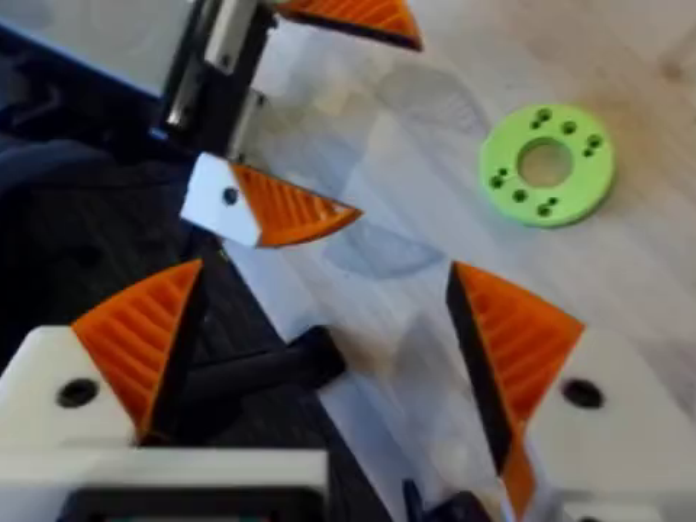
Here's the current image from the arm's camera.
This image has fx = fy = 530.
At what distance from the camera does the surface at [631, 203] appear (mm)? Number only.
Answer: 380
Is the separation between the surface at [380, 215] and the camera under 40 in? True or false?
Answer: true
